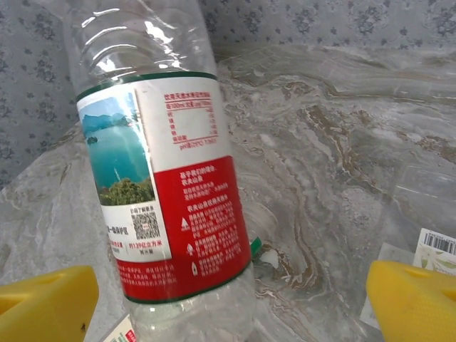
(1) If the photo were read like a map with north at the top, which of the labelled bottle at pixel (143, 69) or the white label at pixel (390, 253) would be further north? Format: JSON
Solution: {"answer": "the labelled bottle"}
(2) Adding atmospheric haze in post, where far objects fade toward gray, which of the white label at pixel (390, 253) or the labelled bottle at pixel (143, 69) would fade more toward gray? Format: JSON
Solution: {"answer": "the white label"}
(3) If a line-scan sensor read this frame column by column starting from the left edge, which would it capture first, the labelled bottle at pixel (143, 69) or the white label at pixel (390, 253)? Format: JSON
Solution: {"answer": "the labelled bottle"}
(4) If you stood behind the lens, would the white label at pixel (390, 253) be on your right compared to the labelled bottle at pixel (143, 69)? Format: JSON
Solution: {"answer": "yes"}
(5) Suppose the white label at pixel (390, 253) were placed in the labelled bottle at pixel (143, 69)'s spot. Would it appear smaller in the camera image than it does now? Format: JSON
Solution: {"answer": "no"}
